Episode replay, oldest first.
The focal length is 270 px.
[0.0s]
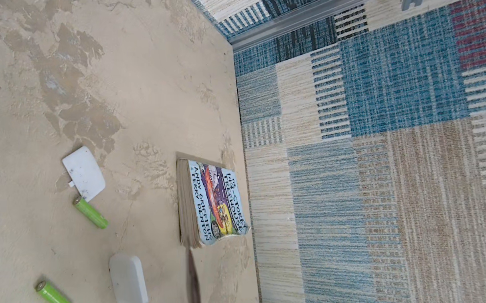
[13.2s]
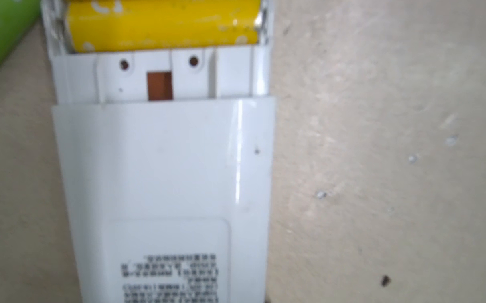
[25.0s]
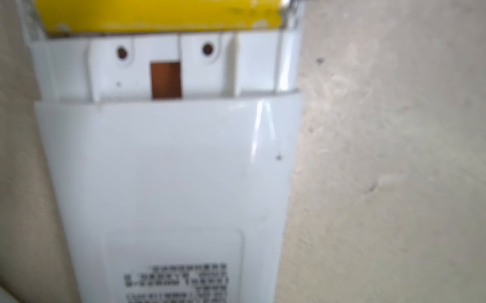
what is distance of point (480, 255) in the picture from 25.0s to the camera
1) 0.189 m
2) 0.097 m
2) 0.097 m
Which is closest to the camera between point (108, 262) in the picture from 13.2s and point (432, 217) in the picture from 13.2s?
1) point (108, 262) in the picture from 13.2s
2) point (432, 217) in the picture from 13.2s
1) point (108, 262) in the picture from 13.2s
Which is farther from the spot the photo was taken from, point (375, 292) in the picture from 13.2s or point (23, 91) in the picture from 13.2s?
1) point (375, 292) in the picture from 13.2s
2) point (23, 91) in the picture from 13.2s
1) point (375, 292) in the picture from 13.2s
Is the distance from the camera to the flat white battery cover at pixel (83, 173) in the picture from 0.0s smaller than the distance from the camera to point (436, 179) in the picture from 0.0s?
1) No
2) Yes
2) Yes
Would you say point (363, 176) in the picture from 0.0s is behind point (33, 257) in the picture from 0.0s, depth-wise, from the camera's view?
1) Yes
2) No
1) Yes
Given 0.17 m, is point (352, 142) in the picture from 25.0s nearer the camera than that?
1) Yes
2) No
1) Yes
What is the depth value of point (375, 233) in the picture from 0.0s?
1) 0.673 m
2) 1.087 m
1) 0.673 m
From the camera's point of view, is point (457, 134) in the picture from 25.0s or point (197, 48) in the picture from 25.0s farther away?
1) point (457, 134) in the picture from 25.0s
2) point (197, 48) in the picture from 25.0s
1) point (457, 134) in the picture from 25.0s
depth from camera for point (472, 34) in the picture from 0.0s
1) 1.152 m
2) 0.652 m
2) 0.652 m
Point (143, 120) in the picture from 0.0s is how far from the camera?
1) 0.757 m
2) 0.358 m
2) 0.358 m
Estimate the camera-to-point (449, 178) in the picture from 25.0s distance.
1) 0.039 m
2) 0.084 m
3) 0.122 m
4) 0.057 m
2) 0.084 m
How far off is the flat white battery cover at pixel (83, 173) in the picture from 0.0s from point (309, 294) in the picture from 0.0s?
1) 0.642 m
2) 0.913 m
1) 0.642 m
